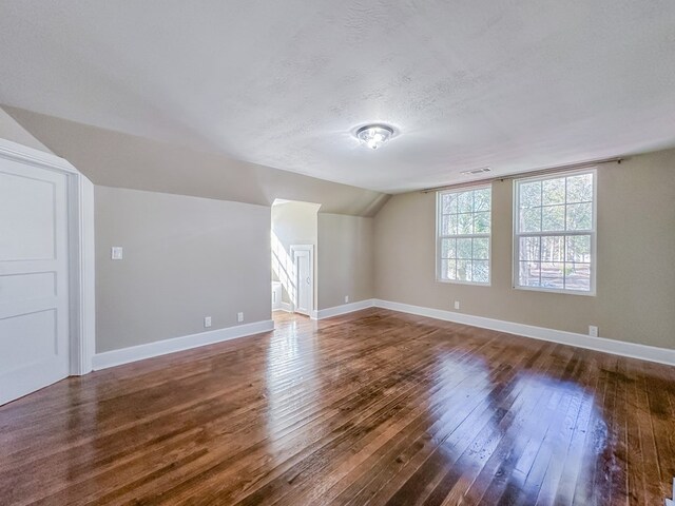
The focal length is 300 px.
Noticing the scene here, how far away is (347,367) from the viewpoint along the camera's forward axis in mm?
3266

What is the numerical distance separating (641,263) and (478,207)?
213 centimetres

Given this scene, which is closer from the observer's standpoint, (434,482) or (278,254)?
(434,482)

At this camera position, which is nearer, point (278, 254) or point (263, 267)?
point (263, 267)

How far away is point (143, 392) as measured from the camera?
2.69 meters

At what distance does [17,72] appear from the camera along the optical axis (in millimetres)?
1774

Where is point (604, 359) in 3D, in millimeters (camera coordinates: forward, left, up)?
(3471, -3137, -1256)

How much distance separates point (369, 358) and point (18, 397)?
3.28 m

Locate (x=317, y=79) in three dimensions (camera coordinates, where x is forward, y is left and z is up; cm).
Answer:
(187, 12, 110)

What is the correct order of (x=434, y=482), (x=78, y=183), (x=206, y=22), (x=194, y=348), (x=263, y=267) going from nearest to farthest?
(x=206, y=22), (x=434, y=482), (x=78, y=183), (x=194, y=348), (x=263, y=267)

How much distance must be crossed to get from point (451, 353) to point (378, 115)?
2.91 metres

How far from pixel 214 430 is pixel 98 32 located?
2.47 metres

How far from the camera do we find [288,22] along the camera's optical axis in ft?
4.59

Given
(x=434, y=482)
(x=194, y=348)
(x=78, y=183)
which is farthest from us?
(x=194, y=348)

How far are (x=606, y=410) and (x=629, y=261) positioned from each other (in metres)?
2.14

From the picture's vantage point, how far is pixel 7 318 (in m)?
2.52

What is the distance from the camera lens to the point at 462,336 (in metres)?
4.38

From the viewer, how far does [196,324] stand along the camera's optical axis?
3934 millimetres

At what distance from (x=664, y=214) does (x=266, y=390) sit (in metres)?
4.74

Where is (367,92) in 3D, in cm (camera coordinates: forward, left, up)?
(203, -21, 110)

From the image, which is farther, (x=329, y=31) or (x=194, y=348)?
(x=194, y=348)

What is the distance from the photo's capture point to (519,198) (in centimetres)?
451

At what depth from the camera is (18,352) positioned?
2.60m
